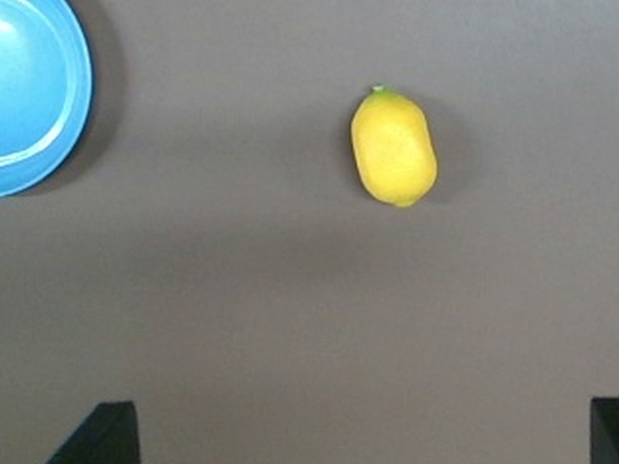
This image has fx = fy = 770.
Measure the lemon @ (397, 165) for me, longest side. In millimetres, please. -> about 92mm
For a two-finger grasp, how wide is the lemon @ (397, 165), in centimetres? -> about 5.4cm
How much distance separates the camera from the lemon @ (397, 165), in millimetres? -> about 549mm
